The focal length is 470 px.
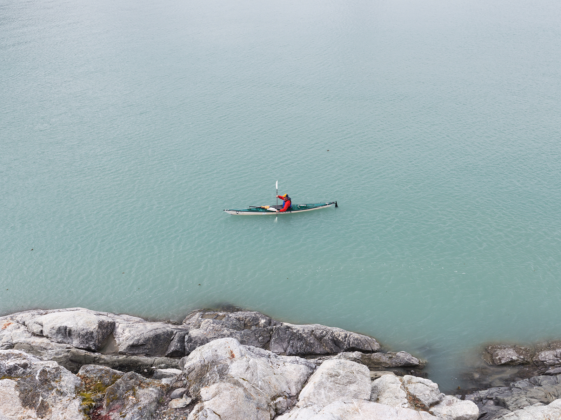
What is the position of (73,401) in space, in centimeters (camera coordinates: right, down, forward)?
(-828, 767, 1854)

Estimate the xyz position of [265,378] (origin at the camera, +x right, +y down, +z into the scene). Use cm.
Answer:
(-65, 741, 2062)

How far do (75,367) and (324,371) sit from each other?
11673 millimetres

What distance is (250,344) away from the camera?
2742 cm

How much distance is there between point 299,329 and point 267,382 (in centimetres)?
817

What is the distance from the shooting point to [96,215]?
44309 millimetres

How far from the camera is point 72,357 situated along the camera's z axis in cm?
2234

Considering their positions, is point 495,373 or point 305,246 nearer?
point 495,373

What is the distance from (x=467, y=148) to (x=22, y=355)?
4874cm

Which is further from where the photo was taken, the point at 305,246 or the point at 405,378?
the point at 305,246

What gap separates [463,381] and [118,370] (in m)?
18.7

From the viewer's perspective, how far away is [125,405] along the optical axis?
18712 mm

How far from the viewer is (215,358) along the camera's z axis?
824 inches

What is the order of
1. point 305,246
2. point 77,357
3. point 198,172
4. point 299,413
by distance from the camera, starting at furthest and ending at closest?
point 198,172 → point 305,246 → point 77,357 → point 299,413

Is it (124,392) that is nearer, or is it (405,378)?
(124,392)

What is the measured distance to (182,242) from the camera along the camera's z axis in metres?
40.6

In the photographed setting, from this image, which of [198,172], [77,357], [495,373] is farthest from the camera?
[198,172]

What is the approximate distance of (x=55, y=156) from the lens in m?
53.1

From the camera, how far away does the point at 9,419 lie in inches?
675

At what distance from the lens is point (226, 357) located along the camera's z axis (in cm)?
2099

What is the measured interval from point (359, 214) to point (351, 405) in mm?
26619

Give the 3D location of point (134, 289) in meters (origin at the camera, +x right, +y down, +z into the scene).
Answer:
(-11.16, 6.10, 35.45)

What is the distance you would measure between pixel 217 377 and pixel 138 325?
32.6 feet
